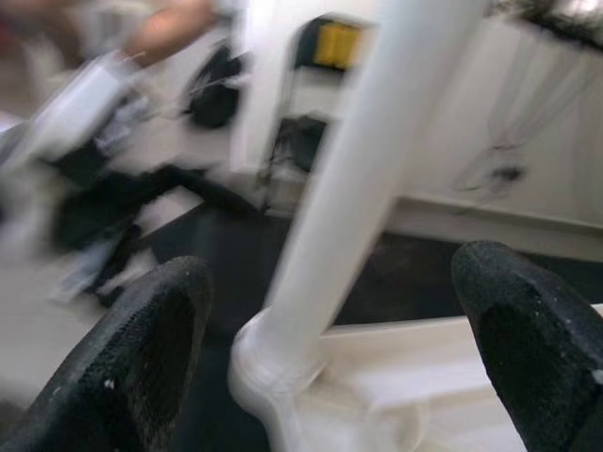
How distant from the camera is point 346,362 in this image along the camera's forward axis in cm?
24.8

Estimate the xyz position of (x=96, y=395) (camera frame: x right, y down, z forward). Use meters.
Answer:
(-0.031, 0.027, 0.058)

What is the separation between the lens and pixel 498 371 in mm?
81

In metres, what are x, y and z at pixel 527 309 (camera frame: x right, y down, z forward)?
(0.042, 0.017, 0.071)

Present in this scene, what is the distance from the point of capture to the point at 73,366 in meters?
0.060

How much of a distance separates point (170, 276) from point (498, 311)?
0.070 meters

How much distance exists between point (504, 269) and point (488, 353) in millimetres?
20

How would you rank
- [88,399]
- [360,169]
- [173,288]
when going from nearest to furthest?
[88,399]
[173,288]
[360,169]

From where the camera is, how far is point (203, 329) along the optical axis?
0.305ft

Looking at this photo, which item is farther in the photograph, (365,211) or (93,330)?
(365,211)

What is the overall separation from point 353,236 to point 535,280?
0.331ft

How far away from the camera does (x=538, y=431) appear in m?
0.069

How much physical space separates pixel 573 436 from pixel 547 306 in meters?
0.020

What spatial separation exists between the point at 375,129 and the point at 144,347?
0.359ft

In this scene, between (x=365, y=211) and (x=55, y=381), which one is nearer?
(x=55, y=381)

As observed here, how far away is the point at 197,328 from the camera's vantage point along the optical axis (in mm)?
89

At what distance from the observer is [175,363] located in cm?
7.7

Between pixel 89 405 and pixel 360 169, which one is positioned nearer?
pixel 89 405

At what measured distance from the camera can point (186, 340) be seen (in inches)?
3.24

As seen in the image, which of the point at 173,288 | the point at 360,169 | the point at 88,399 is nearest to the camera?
the point at 88,399

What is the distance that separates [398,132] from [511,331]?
8.6 cm

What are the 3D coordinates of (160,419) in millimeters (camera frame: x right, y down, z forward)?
(-26, 37, 71)

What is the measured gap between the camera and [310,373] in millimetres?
229
